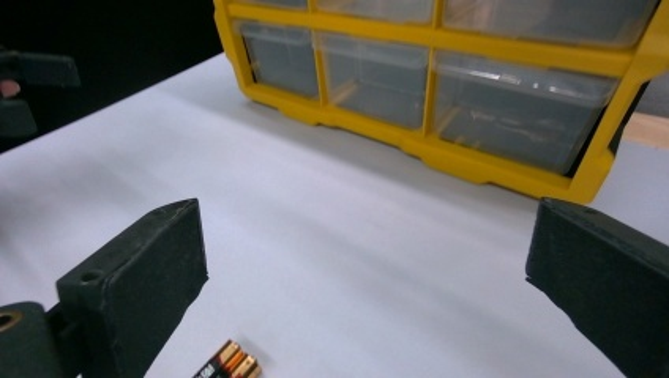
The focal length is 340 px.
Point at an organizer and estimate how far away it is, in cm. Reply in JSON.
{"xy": [491, 84], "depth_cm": 24.0}
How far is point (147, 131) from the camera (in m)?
0.426
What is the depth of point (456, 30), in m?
0.242
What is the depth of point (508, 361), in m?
0.188
